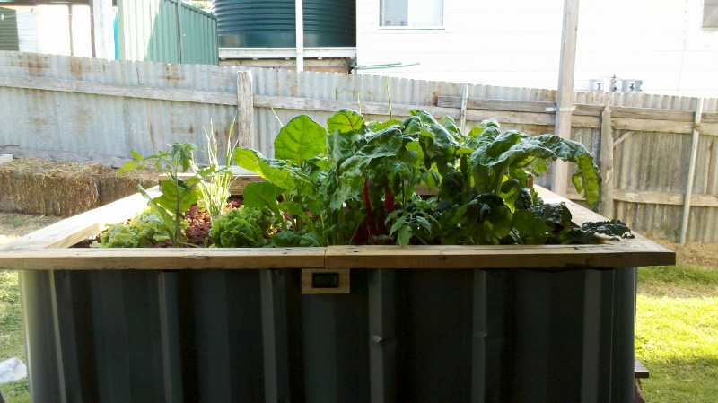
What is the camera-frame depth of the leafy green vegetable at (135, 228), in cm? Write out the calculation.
Opposite edges: (91, 242), (170, 242)
Actual size across the view ≈ 18.5 cm
Size in pixels = 170 - 91 = 79 px
Focal length ≈ 570 px
Depth = focal length * actual size / size in pixels = 570 * 18.5 / 79 = 133.5 cm
